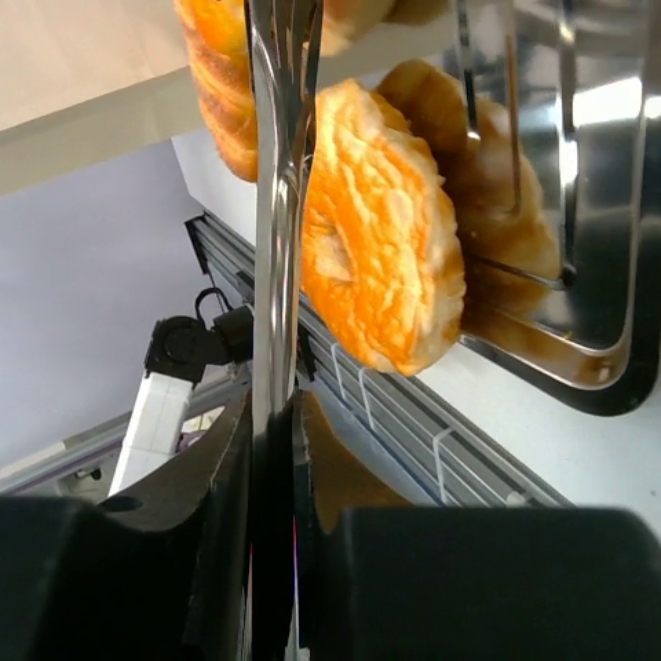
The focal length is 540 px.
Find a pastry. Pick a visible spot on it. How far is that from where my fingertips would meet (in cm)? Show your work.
Where the fingertips would meet: at (276, 398), depth ≈ 14.9 cm
Pastry: at (383, 265), depth ≈ 23.1 cm
Ahead = object depth - fingertip depth = 23.1 - 14.9 = 8.2 cm
Right of the fingertips ≈ 4.2 cm
Down from the fingertips ≈ -4.8 cm
Distance = sqrt(ahead^2 + right^2 + down^2) = sqrt(8.2^2 + 4.2^2 + (-4.8)^2) = 10.4 cm
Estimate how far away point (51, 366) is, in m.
0.870
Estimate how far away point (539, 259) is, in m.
0.201
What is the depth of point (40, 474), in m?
0.898
